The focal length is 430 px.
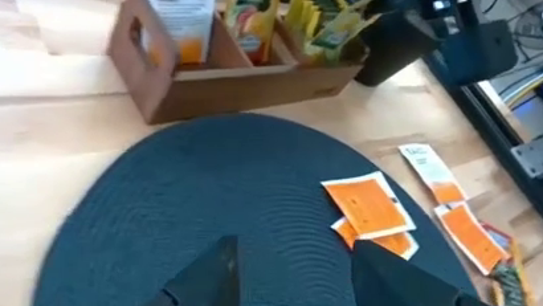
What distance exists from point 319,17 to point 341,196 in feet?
0.531

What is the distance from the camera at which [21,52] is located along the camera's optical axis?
0.302 metres

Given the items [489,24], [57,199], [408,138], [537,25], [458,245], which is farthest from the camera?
[537,25]

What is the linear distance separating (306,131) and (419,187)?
15.1cm

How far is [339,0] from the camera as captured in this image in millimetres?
422

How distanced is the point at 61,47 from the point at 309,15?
8.24 inches

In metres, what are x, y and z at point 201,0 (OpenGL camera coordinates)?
(-0.056, 0.121, -0.348)

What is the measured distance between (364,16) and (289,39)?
71 mm

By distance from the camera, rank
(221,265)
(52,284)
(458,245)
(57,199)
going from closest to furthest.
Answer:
(221,265) → (52,284) → (57,199) → (458,245)

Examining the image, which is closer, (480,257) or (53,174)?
(53,174)

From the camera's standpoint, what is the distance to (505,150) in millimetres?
619

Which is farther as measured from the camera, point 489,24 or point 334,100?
point 334,100

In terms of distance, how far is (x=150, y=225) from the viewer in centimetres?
27.3

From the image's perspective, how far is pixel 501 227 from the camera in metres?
0.515

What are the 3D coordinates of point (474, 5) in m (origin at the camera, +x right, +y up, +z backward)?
(0.147, 0.106, -0.318)

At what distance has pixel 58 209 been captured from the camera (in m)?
0.249

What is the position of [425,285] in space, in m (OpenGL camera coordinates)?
(0.029, -0.025, -0.079)

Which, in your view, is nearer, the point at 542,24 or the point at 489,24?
the point at 489,24

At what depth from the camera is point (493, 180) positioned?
22.67 inches

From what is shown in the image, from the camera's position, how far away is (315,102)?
1.511ft

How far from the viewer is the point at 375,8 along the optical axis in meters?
0.391

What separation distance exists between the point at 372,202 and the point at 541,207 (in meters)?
0.341

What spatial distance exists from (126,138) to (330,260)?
180mm
